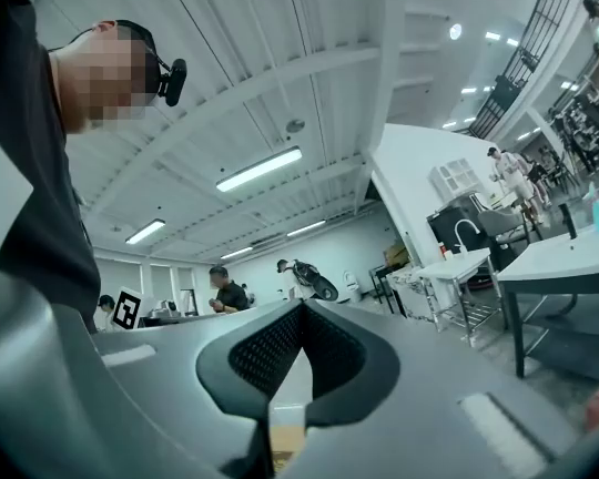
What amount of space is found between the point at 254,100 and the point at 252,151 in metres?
0.709

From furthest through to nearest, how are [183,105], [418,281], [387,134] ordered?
[387,134] → [418,281] → [183,105]

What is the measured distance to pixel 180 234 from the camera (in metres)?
3.281

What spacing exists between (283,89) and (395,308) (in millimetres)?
3701

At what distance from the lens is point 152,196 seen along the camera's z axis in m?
1.991

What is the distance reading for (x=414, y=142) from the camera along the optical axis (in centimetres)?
270.4

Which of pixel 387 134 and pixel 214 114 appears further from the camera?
pixel 387 134

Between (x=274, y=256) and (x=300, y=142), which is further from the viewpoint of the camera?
(x=274, y=256)

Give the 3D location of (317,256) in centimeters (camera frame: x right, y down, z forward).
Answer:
(54.9, 52.6, 504.9)

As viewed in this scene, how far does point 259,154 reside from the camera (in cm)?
201.5

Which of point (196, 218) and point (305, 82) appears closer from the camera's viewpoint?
point (305, 82)

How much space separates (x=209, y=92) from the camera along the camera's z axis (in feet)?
3.420

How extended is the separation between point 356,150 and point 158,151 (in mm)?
2805

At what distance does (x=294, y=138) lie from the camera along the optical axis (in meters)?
1.904

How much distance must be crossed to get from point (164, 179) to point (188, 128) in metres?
1.010

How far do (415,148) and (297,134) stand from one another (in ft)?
8.582

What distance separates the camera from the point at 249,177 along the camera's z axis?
1.938 metres

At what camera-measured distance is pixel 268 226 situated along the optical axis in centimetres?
461.4

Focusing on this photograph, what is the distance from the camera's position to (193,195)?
2.352 m

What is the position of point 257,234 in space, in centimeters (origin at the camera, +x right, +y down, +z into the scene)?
(-117.4, -12.9, 466.0)

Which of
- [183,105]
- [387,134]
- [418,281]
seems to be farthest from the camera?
[387,134]

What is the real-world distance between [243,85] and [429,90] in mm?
7314

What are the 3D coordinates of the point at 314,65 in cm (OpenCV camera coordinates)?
(10.7, -140.9, 93.1)
